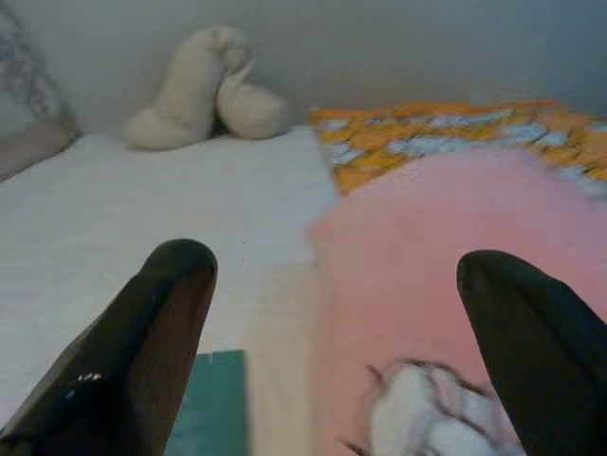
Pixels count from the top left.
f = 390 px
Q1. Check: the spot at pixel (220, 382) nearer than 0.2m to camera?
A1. No.

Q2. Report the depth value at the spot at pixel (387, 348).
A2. About 0.204m.

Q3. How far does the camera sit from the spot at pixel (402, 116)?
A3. About 1.167m.

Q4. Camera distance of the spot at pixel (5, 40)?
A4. About 1.044m.

